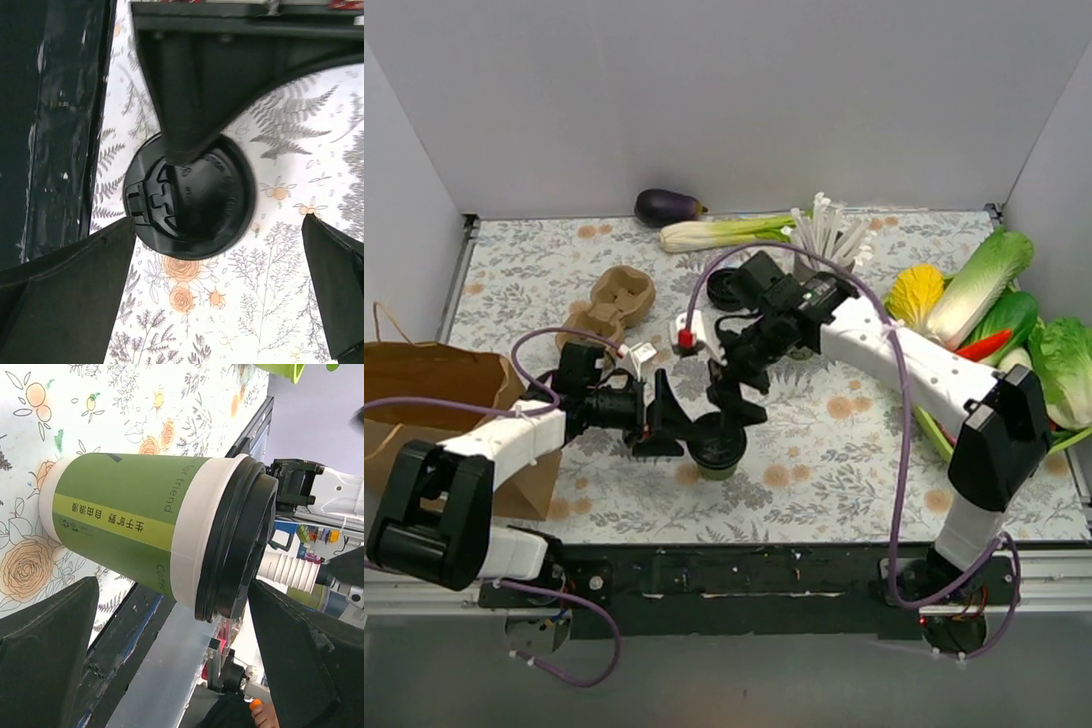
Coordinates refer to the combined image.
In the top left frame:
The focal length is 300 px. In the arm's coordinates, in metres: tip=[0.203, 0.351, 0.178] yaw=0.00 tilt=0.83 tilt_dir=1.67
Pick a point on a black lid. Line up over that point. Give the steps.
Black lid: pixel (186, 197)
Where the gripper would land: (225, 214)
Gap right in the picture: about -0.024 m
Gap up in the picture: about 0.010 m
Picture right, in the arm's axes = (cos(yaw), sin(yaw)) = (cos(0.00), sin(0.00)) = (1.000, 0.000)
Picture up, in the arm's axes = (-sin(yaw), cos(yaw)) = (0.000, 1.000)
Move = gap right * picture right + gap up * picture up = -0.024 * (1.000, 0.000) + 0.010 * (0.000, 1.000) = (-0.024, 0.010) m
Target = tip + move = (0.203, 0.351) + (-0.024, 0.010) = (0.179, 0.361) m
Length of the move = sqrt((-0.024)^2 + 0.010^2) = 0.026 m
Lined up to begin with (within 0.02 m)? 0.026 >= 0.02, so no
